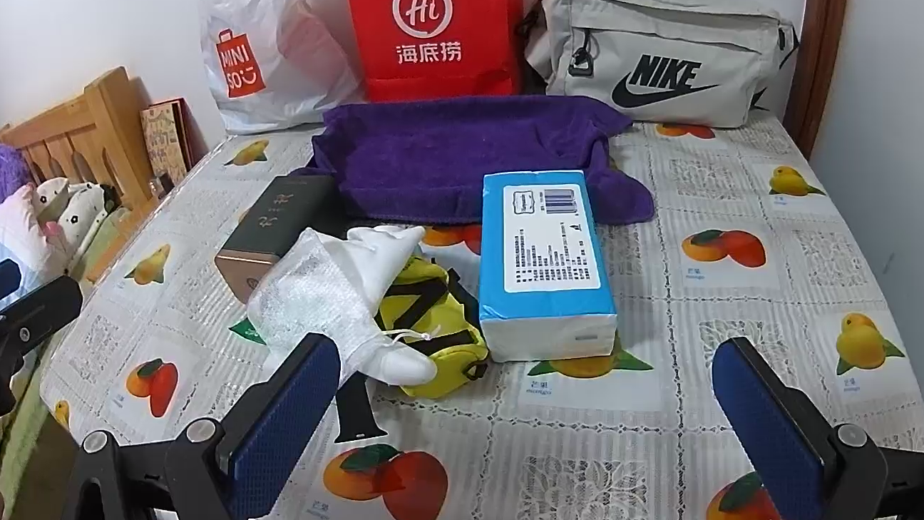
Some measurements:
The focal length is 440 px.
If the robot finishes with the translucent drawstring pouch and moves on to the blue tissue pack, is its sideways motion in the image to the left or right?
right
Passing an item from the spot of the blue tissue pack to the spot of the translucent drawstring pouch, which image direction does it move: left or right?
left
